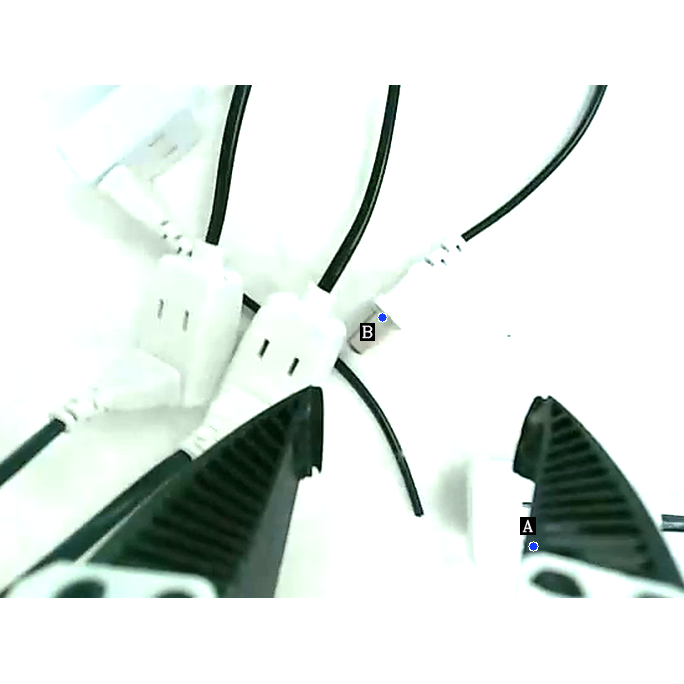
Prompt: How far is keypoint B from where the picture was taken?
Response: It's about 19.6 centimeters away.

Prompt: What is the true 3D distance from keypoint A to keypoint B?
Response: My estimate is 12.2 centimeters.

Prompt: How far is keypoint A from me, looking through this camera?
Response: 8.1 centimeters.

